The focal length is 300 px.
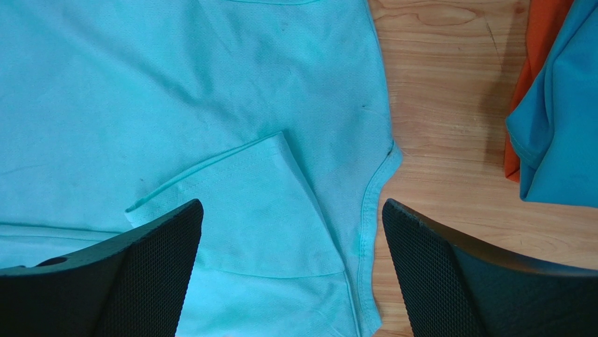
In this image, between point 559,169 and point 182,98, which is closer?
point 559,169

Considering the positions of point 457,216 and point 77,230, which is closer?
point 457,216

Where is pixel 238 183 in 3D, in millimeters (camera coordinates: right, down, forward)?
(-50, 14, 270)

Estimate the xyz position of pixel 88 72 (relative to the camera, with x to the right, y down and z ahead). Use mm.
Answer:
(-175, -81, 253)

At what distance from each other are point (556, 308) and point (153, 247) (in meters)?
0.10

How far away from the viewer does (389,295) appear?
28.9cm

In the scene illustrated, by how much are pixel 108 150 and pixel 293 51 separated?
0.610 feet

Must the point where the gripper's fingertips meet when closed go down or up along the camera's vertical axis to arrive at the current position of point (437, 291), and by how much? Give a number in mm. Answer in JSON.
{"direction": "down", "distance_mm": 21}

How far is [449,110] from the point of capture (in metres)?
0.25

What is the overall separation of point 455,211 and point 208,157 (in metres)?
0.23

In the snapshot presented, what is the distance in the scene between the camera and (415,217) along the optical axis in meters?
0.11

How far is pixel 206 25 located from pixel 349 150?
154 millimetres

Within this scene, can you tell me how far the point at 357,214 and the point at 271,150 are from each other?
0.313ft

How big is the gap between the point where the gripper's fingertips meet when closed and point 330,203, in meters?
0.13

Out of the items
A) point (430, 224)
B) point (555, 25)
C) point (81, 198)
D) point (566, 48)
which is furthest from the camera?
point (81, 198)

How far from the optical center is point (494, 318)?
6.6 centimetres

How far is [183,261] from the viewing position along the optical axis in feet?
0.40

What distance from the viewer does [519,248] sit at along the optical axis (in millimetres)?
271

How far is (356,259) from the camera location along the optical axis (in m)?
0.28

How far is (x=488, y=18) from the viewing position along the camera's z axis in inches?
9.00

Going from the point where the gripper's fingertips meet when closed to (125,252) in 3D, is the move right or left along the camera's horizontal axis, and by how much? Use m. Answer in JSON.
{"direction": "left", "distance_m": 0.046}

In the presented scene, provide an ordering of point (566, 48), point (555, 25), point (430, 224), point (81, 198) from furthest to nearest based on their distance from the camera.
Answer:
point (81, 198), point (555, 25), point (566, 48), point (430, 224)

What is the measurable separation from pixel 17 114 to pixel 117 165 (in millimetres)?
97

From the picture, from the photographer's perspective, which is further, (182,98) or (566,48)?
(182,98)

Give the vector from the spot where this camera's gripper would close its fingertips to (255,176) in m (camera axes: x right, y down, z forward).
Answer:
(-0.035, -0.010, 0.118)

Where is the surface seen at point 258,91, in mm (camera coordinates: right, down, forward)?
(-31, -63, 250)

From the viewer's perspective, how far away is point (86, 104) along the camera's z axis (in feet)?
0.85
